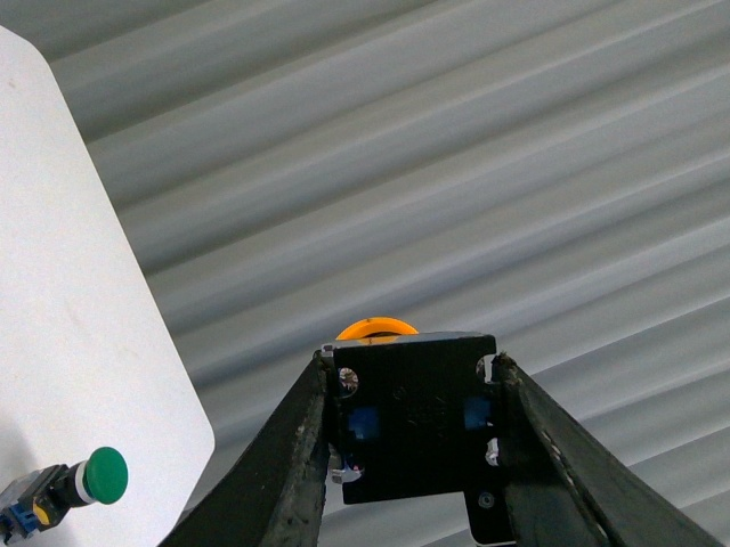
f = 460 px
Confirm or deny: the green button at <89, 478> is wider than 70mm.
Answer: no
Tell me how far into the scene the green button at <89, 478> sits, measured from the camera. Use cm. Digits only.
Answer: 30.8
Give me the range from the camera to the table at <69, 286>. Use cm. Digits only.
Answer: 50.4
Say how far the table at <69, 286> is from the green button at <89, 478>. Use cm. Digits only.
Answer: 27.4
